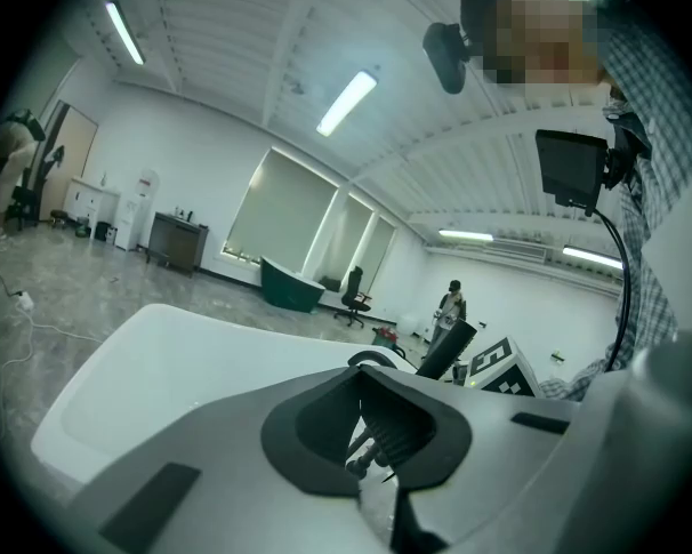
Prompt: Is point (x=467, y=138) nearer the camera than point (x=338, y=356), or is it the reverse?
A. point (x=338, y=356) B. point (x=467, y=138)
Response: A. point (x=338, y=356)

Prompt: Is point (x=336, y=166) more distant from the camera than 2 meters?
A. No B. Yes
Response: B. Yes

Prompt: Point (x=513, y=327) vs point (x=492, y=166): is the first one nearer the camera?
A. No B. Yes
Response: A. No

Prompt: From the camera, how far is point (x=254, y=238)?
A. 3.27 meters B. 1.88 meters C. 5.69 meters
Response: A. 3.27 meters

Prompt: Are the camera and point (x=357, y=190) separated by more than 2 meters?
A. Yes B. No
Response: A. Yes

